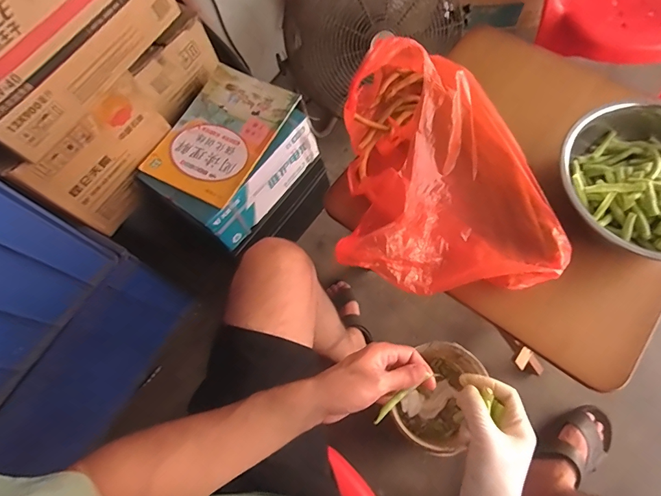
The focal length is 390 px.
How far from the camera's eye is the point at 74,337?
2.508 ft

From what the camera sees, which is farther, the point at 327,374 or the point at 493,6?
the point at 493,6

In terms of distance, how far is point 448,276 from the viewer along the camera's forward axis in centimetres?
48.3

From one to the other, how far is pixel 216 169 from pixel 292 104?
0.686ft

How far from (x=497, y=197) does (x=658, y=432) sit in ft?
2.44

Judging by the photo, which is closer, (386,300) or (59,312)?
(59,312)

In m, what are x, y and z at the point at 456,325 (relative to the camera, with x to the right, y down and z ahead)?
(0.314, 0.192, 0.926)

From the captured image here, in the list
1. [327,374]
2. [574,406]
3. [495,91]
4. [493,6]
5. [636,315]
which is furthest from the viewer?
[493,6]

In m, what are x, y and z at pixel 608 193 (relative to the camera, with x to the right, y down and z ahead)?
(0.380, -0.074, 0.489)

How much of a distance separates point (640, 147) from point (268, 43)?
104.6cm

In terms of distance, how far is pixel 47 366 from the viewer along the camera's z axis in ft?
2.43

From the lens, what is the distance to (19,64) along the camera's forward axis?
58.5 centimetres

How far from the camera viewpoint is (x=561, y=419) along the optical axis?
32.16 inches

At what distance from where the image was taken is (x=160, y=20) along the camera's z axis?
0.72 metres

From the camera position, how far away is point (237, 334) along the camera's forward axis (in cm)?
55.1

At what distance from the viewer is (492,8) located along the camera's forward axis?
4.083 feet

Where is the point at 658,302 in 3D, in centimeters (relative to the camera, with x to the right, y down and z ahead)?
(43.2, 7.1, 46.4)

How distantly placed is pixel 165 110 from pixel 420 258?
688mm

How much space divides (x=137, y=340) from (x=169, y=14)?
63.2 cm

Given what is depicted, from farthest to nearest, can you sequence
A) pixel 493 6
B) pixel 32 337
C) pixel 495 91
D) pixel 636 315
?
pixel 493 6 → pixel 32 337 → pixel 495 91 → pixel 636 315

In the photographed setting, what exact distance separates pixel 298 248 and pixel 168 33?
1.851 feet

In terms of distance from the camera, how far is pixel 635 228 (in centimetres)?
47.6

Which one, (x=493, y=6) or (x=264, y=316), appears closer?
(x=264, y=316)
